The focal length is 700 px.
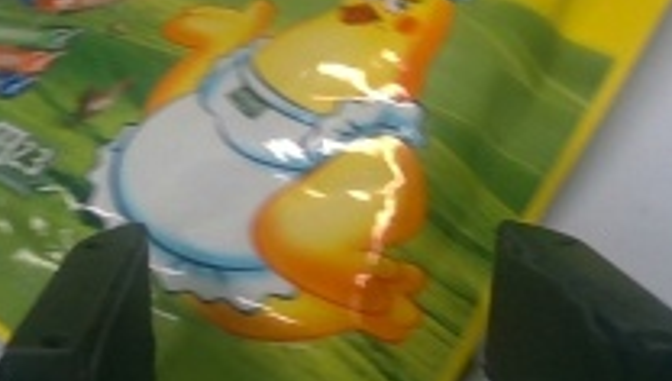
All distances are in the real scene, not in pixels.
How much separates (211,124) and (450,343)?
0.159ft

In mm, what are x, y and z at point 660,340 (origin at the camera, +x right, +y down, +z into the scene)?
(30, 14, 69)

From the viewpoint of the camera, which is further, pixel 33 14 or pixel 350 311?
pixel 33 14

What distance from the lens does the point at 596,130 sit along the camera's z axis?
0.462 ft

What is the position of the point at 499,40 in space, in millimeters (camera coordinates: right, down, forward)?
(28, -27, 130)

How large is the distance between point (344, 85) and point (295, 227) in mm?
24

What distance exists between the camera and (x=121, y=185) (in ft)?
0.340

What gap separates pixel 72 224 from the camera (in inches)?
4.03

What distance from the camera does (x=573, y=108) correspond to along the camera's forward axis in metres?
0.136

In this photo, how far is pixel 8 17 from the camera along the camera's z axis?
0.145 m

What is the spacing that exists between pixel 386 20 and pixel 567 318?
0.061m

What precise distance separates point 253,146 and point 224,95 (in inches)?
0.52

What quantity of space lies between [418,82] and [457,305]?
0.138 ft

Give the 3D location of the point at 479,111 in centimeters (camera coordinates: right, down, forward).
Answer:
(2.2, -1.2, 11.4)

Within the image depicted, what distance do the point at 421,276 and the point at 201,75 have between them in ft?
0.161

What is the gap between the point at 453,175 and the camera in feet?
0.339

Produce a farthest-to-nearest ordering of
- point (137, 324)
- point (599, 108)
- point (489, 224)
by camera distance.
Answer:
point (599, 108) > point (489, 224) > point (137, 324)

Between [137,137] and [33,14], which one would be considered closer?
[137,137]

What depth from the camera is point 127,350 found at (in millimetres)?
77

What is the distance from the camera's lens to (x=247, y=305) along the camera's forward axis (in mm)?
93

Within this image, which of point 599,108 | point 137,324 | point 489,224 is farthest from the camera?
point 599,108

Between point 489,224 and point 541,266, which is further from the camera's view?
point 489,224

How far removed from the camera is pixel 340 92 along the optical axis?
106 mm
